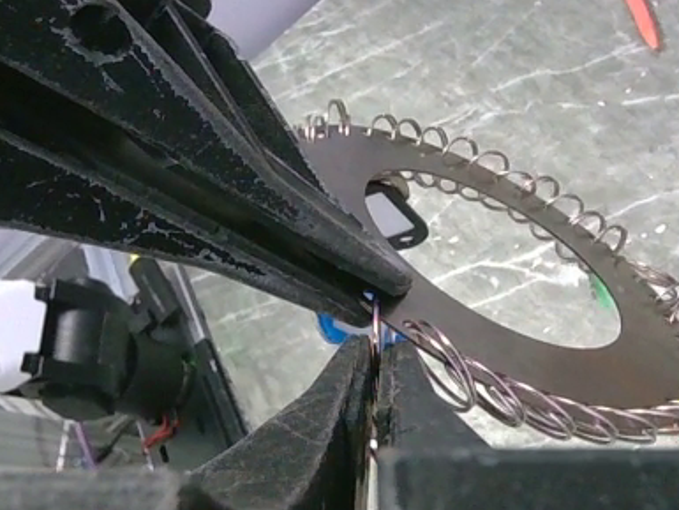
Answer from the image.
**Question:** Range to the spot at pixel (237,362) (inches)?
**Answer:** Around 22.5 inches.

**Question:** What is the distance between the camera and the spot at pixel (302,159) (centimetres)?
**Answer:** Looks like 16.5 centimetres.

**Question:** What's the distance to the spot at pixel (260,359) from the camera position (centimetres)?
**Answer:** I'd estimate 55.9 centimetres.

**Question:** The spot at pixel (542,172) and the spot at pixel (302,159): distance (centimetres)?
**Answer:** About 36.0 centimetres.

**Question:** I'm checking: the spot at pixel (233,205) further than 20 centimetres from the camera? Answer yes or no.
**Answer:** no

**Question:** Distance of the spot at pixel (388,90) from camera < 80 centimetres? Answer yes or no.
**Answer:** yes

